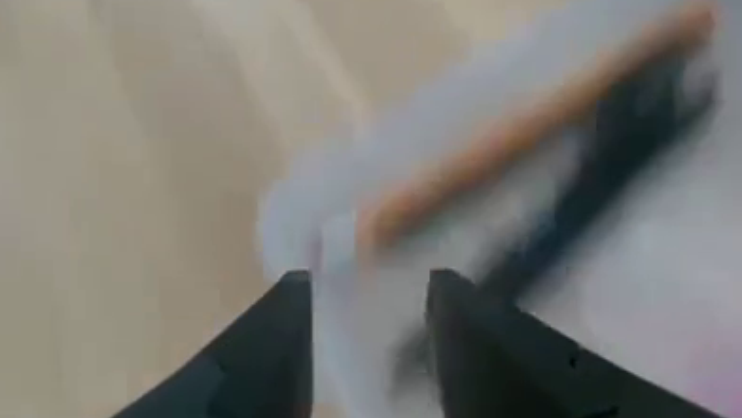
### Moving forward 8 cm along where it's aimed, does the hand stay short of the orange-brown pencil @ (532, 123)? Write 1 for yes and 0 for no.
1

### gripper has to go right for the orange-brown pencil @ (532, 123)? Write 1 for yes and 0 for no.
1

